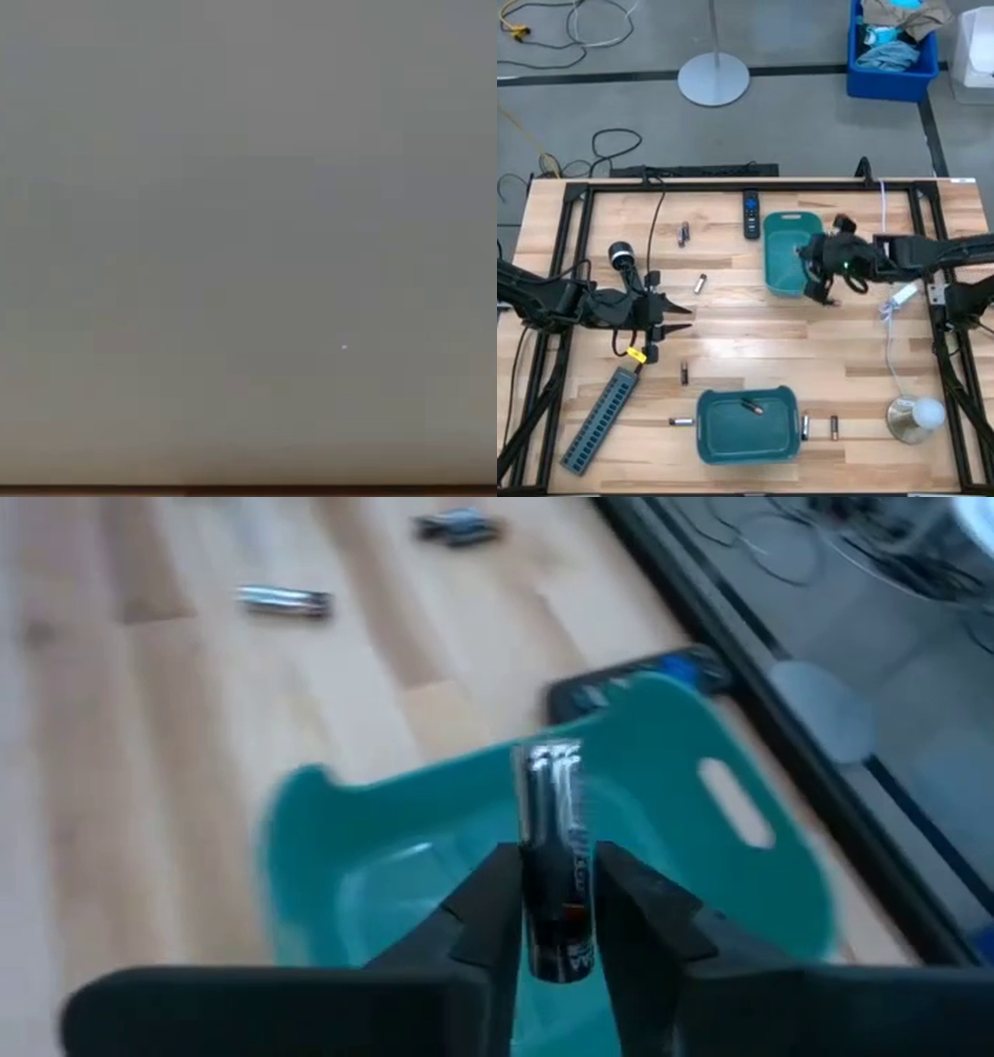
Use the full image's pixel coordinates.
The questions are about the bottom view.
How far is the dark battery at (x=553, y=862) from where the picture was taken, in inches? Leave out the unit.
3.7
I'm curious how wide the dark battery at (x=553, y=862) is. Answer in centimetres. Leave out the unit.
1.4
